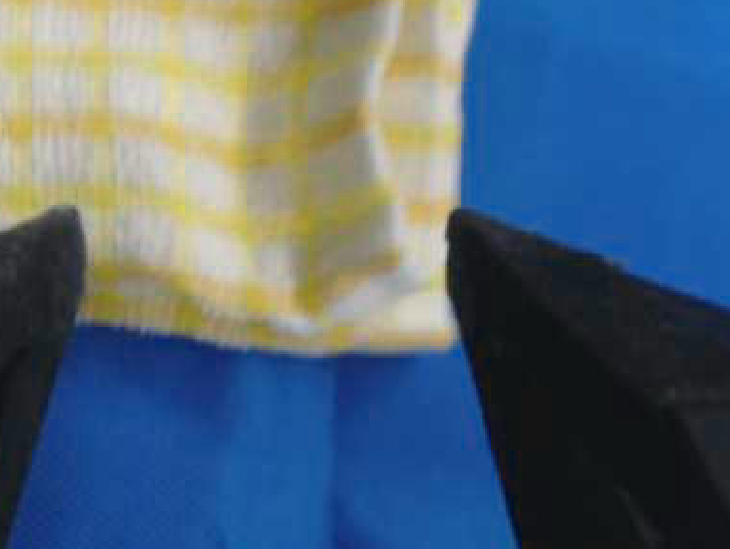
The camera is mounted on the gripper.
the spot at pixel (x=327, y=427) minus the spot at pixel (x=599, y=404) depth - 11.3 cm.
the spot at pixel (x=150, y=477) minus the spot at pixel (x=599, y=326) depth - 9.8 cm.
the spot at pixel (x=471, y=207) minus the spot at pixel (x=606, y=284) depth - 11.6 cm.
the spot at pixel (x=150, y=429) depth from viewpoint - 21.5 cm.
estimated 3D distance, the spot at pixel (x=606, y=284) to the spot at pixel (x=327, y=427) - 10.6 cm.
